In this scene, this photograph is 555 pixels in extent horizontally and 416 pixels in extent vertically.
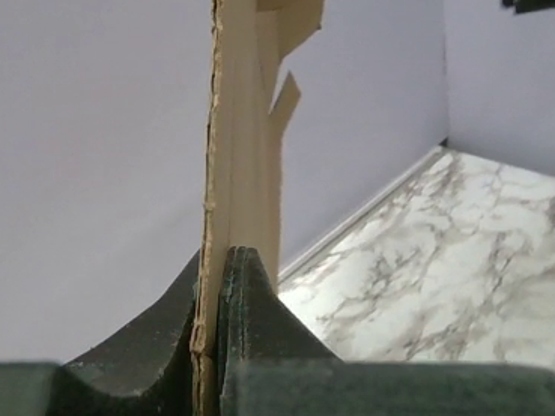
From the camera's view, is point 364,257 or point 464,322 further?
point 364,257

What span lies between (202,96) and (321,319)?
0.33 m

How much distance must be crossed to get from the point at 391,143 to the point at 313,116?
0.21m

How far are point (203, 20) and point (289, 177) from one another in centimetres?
27.2

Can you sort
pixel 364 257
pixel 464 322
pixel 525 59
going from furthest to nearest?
pixel 525 59, pixel 364 257, pixel 464 322

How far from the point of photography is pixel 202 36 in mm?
669

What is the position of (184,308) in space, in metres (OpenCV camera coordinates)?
(-0.016, 0.017, 0.101)

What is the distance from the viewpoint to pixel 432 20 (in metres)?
0.98

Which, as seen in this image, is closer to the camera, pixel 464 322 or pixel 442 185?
pixel 464 322

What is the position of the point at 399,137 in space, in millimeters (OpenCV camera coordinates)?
(208, -122, 1016)

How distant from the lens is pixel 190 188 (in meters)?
0.73

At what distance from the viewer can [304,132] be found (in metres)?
0.84

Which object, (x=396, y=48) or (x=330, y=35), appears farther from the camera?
(x=396, y=48)

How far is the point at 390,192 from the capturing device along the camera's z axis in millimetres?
1005

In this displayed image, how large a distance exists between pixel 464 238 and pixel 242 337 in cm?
83.9

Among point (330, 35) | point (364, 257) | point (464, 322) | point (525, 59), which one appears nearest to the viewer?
point (464, 322)

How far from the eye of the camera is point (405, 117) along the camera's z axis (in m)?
1.01

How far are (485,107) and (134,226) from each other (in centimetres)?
66.9

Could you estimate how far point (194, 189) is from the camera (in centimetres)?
73.5

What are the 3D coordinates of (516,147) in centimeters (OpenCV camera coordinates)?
(41.7, -10.6, 104.0)

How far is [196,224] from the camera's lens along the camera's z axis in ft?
2.47

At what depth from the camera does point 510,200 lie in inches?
36.75
